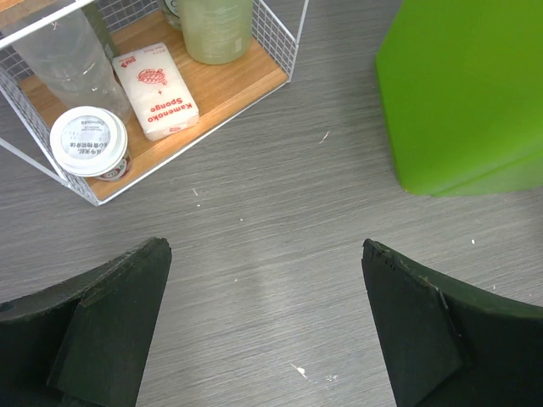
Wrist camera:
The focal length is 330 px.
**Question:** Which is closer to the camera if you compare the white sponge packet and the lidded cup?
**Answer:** The lidded cup

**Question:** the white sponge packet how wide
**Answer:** Approx. 6.9 cm

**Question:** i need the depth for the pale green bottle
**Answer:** Approx. 37.9 cm

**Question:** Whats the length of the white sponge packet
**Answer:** Approx. 11.5 cm

